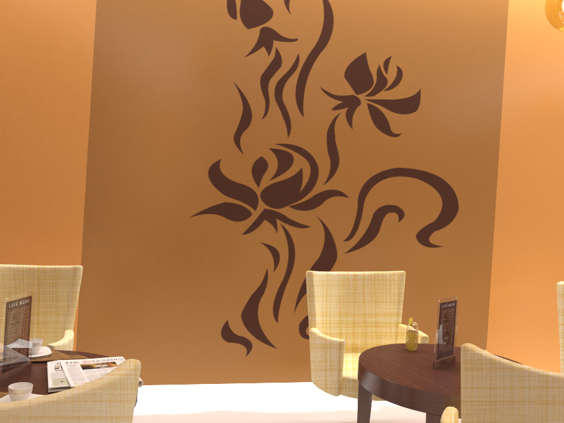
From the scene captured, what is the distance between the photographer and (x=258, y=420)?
3.79 m

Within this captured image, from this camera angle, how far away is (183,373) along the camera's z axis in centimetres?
409

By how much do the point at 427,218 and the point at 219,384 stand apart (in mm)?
2006

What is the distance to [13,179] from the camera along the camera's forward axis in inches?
149

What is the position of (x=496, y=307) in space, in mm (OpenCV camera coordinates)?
(1724, 770, 4613)

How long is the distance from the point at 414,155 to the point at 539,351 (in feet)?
6.40

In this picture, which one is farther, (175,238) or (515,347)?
(515,347)

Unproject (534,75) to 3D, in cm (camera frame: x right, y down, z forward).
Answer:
(204, -110, 460)

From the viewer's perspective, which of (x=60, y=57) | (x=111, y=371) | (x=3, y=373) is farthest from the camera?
(x=60, y=57)

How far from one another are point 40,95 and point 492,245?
11.5 ft

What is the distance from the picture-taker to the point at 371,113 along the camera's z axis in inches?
170

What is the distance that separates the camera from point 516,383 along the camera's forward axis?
177 cm

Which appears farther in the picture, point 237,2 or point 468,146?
point 468,146

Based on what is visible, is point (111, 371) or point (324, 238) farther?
point (324, 238)

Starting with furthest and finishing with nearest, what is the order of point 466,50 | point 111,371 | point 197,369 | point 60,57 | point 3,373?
point 466,50, point 197,369, point 60,57, point 3,373, point 111,371

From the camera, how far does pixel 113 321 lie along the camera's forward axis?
3966 millimetres

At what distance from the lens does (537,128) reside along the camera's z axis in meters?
4.63

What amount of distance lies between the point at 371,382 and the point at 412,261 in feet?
6.25

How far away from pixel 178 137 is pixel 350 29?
4.93 feet

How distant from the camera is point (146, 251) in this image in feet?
13.1

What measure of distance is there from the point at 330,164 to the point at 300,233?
1.80 ft

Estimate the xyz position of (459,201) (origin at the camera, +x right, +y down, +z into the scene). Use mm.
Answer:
(1395, -79, 4499)

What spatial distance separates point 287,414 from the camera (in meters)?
3.91
